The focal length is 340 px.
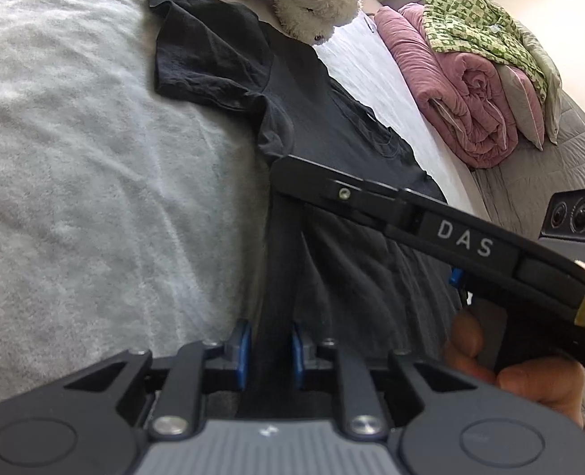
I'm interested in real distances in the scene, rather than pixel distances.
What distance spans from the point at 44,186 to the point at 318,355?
0.12 metres

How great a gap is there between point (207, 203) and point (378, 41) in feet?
3.68

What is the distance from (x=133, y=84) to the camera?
0.16 metres

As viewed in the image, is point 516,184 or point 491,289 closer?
point 491,289

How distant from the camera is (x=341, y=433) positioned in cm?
5.8

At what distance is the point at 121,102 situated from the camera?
0.15 m

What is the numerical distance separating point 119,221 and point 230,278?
6.1 centimetres

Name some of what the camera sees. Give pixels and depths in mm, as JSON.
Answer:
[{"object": "black T-shirt", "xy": [227, 53], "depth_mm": 231}, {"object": "bed", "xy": [47, 156], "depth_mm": 112}]

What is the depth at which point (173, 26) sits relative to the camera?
0.20 meters

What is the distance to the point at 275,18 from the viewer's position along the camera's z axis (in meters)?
0.38

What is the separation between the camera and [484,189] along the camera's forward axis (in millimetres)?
1098

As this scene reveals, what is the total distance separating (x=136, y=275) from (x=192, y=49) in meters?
0.18

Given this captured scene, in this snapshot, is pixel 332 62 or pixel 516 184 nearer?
pixel 332 62

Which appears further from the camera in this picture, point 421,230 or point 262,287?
point 262,287

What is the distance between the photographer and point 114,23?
16.7 centimetres

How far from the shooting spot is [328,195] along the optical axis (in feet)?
0.48

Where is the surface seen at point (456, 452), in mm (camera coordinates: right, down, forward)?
(32, 40, 48)

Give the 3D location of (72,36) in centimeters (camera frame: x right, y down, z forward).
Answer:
(-12.6, -12.0, 13.8)
